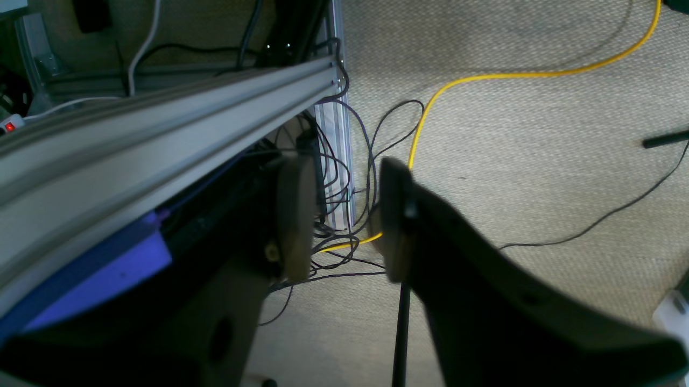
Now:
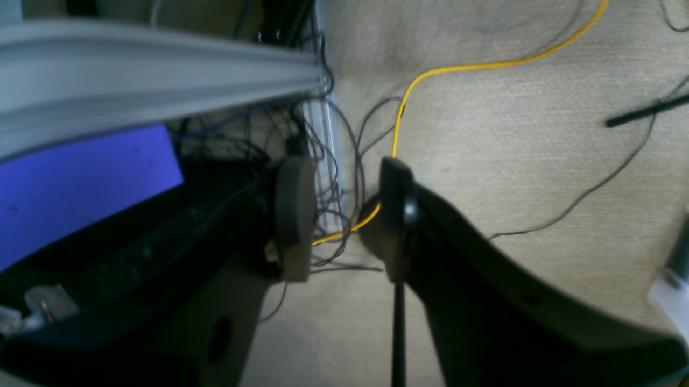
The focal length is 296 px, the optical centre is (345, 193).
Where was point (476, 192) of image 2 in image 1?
[493, 202]
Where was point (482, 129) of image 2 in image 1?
[506, 139]
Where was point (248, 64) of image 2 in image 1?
[255, 102]
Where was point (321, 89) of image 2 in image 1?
[335, 91]
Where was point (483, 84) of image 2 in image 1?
[512, 91]
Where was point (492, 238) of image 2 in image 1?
[503, 248]
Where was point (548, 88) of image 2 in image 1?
[585, 100]
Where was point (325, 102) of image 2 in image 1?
[338, 102]
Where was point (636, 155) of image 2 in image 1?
[671, 178]
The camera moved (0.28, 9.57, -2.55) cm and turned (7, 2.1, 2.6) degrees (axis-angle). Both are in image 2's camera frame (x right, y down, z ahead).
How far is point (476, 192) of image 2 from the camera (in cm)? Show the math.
Match in image 1: (493, 202)
Lens distortion: small
Corrected for the turn = (493, 202) rotated by (-7, -2.1, -2.6) degrees = (482, 232)
Disparity in y = 232 - 192 = 40 px
Pixels from centre = 232 - 193 = 39 px
Depth = (focal length · move down - pixels from centre · move ahead) / disparity = (296 · 9.57 - 39 · (-2.55)) / 40 = (2832.72 - (-99.45)) / 40 = 2932.17 / 40 = 73.3 cm
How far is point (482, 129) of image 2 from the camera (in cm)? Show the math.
Match in image 1: (506, 139)
Lens distortion: small
Corrected for the turn = (506, 139) rotated by (-7, -2.1, -2.6) degrees = (488, 170)
Disparity in y = 170 - 129 = 41 px
Pixels from centre = 170 - 193 = -23 px
Depth = (focal length · move down - pixels from centre · move ahead) / disparity = (296 · 9.57 - (-23) · (-2.55)) / 41 = (2832.72 - 58.65) / 41 = 2774.07 / 41 = 67.7 cm
